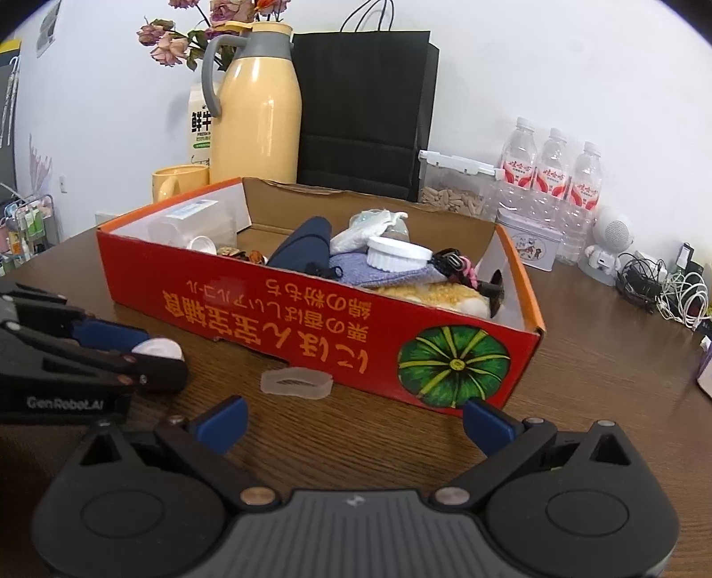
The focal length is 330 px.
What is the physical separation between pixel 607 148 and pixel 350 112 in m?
0.47

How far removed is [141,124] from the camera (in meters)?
0.72

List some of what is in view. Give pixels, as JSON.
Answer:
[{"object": "clear soft plastic ring", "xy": [296, 383]}]

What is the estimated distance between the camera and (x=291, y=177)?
46.7 cm

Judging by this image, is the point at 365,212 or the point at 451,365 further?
the point at 365,212

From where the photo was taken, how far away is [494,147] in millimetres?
497

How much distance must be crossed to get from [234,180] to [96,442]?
388 millimetres

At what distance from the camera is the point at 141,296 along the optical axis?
0.732 feet

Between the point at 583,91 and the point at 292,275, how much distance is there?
614 millimetres

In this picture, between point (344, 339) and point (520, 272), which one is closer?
point (344, 339)

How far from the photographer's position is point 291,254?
0.749ft

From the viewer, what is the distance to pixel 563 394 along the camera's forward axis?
0.22m

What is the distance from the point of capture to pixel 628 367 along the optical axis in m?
0.26

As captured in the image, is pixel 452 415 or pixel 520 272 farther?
pixel 520 272

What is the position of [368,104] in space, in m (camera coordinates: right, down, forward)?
(0.018, -0.341, 0.441)

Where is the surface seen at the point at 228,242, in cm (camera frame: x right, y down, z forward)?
(-13.3, -8.2, 31.9)

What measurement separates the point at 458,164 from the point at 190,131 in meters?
0.47

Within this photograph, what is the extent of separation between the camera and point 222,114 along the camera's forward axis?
37.0cm
